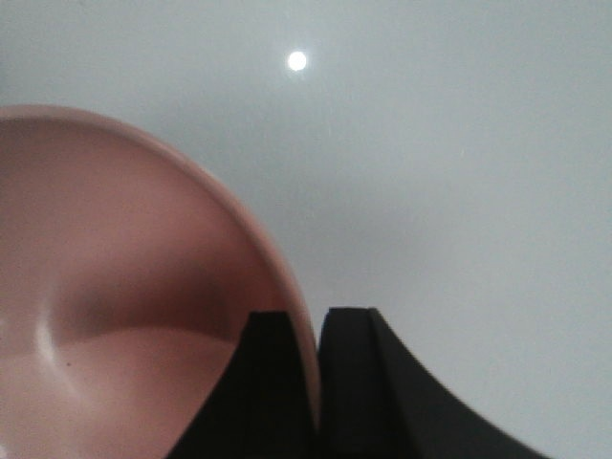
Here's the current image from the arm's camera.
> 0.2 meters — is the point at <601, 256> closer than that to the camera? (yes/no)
no
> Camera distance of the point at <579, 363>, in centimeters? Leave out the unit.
26
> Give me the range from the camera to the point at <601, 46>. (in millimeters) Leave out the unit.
304
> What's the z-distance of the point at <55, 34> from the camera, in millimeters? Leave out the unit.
340
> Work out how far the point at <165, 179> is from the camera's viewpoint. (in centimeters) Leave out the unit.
14
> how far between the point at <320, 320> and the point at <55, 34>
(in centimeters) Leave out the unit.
28
